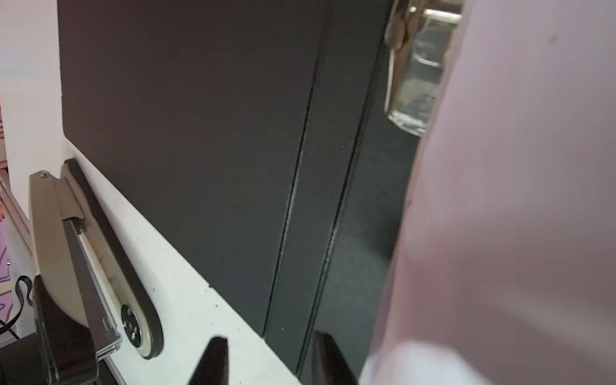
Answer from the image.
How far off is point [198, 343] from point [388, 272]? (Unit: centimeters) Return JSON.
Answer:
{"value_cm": 13.9}
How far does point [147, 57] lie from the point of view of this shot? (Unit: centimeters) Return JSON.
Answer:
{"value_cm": 17.3}
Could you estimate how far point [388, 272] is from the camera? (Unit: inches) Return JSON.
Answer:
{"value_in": 4.6}
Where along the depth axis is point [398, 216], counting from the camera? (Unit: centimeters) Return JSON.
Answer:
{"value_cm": 11.0}
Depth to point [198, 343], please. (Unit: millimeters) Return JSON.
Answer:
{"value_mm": 212}
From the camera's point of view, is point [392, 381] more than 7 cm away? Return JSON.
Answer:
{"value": true}
